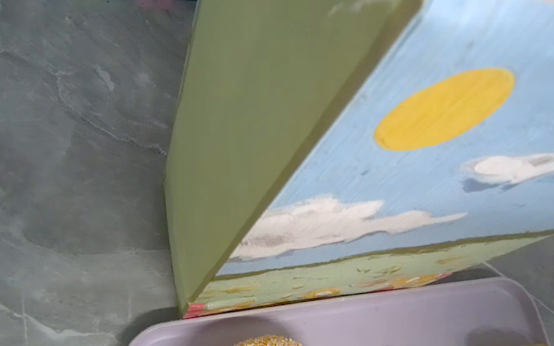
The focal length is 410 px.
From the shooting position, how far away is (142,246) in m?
0.302

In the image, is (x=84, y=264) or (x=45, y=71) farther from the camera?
(x=45, y=71)

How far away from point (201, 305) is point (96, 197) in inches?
4.87

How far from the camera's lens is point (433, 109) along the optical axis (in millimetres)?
98

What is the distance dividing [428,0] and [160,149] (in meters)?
0.299

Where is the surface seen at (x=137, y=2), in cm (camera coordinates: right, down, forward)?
(-13.4, -14.6, 41.4)

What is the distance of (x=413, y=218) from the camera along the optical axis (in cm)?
17.2

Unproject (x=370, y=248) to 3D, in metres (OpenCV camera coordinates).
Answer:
(0.045, 0.037, 0.206)

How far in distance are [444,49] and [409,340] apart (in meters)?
0.315

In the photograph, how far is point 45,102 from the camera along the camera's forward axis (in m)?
0.329

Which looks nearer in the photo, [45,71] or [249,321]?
[249,321]

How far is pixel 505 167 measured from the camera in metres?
0.140

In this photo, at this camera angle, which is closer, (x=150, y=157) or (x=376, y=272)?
(x=376, y=272)

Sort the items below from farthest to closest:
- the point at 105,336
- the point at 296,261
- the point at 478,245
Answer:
the point at 105,336, the point at 478,245, the point at 296,261

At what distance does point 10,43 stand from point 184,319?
0.834ft

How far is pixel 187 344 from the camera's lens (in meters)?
0.277

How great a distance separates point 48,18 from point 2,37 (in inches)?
1.62

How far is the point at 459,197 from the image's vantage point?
0.158 meters

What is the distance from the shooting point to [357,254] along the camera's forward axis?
211 millimetres

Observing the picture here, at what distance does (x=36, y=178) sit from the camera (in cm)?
29.8

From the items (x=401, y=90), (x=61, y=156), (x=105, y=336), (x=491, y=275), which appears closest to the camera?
(x=401, y=90)

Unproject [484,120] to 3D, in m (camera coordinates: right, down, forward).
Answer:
(0.050, -0.011, 0.109)

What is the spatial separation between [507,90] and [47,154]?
0.308 metres
